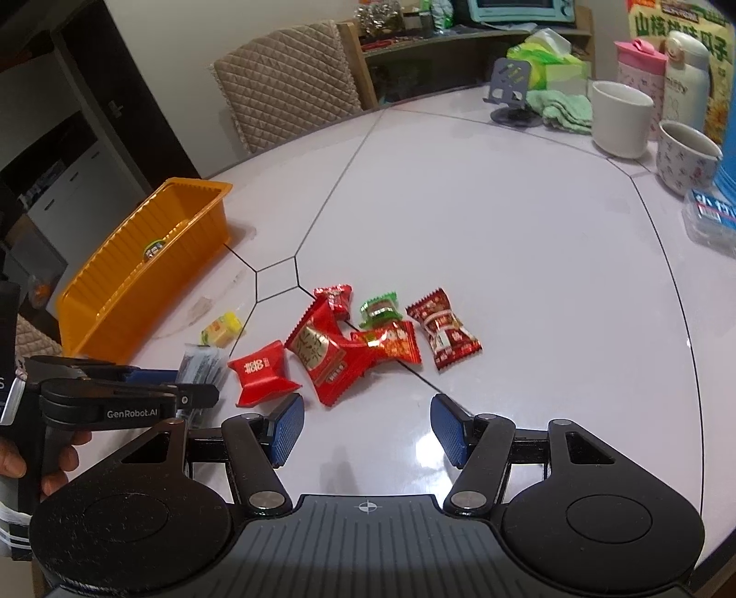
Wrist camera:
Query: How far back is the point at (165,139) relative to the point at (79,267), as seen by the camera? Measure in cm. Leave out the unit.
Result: 58.6
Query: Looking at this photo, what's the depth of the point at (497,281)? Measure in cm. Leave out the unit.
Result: 26.0
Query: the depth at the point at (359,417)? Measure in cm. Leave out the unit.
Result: 22.5
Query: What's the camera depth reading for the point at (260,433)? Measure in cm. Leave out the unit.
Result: 9.1
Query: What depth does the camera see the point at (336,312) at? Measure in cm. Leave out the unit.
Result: 26.0
